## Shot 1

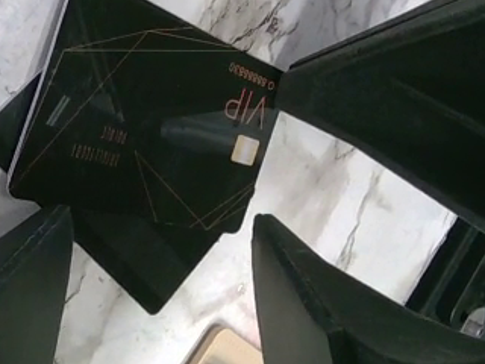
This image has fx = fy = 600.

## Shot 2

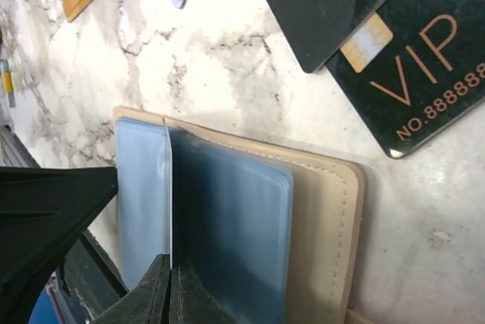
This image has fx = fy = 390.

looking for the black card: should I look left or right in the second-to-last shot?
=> left
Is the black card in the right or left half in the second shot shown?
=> right
